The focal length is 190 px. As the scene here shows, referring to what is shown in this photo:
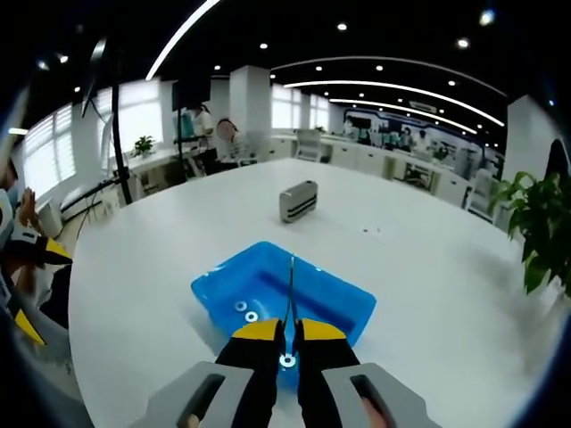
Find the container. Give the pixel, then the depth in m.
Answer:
(268, 284), 0.253 m

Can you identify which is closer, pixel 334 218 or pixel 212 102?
pixel 334 218

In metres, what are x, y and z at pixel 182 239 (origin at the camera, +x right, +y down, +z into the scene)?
(-0.214, 0.023, 0.342)

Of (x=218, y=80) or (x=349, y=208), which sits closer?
(x=349, y=208)

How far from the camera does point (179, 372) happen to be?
131 millimetres

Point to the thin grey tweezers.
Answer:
[291,281]

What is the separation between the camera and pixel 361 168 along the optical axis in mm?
2344

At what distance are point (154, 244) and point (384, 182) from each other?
0.879 metres

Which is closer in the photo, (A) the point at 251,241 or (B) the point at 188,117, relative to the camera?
(A) the point at 251,241

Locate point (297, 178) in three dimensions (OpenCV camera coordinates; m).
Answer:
(0.037, -0.192, 0.714)

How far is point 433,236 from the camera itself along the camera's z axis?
37.6cm

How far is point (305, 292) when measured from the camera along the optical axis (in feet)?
0.758

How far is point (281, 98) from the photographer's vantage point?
183.60 inches

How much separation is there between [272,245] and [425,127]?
6.119m

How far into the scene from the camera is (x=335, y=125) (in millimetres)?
5705

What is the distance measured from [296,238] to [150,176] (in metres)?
3.924

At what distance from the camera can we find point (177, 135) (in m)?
1.381

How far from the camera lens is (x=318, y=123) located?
5.565m

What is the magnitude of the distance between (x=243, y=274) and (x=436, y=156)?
5.223 meters
